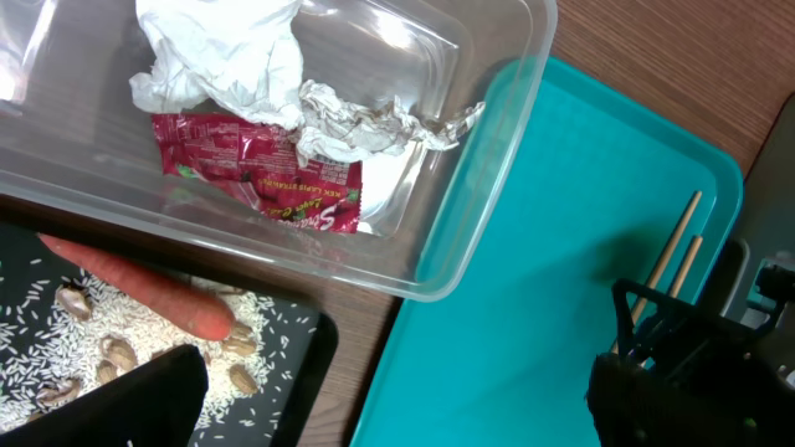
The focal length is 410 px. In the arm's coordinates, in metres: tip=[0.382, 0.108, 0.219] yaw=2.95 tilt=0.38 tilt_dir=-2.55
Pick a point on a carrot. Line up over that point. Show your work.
Carrot: at (200, 314)
Where the gripper would land: (322, 225)
Offset right in the image ≈ -0.081 m
Offset up in the image ≈ -0.061 m
Image right, in the arm's axes = (cos(yaw), sin(yaw)) = (cos(2.95), sin(2.95)) = (-0.982, 0.190)
Image up, in the arm's axes = (-sin(yaw), cos(yaw)) = (-0.190, -0.982)
Move = offset right × image right + offset up × image up = -0.081 × (-0.982, 0.190) + (-0.061) × (-0.190, -0.982) = (0.091, 0.045) m
New position = tip + move = (0.382, 0.108) + (0.091, 0.045) = (0.473, 0.153) m
Length of the move = √(0.091² + 0.045²) = 0.102 m
Already lined up (within 0.02 m)? 0.102 ≥ 0.02, so no
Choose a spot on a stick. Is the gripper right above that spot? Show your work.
Stick: at (663, 260)
Where the gripper would land: (322, 225)
Offset right in the image ≈ 0.339 m
Offset up in the image ≈ -0.056 m
Image right, in the arm's axes = (cos(yaw), sin(yaw)) = (cos(2.95), sin(2.95)) = (-0.982, 0.190)
Image up, in the arm's axes = (-sin(yaw), cos(yaw)) = (-0.190, -0.982)
Move = offset right × image right + offset up × image up = 0.339 × (-0.982, 0.190) + (-0.056) × (-0.190, -0.982) = (-0.322, 0.119) m
New position = tip + move = (0.382, 0.108) + (-0.322, 0.119) = (0.060, 0.227) m
Length of the move = √((-0.322)² + 0.119²) = 0.343 m
Lined up (within 0.02 m)? 0.343 ≥ 0.02, so no
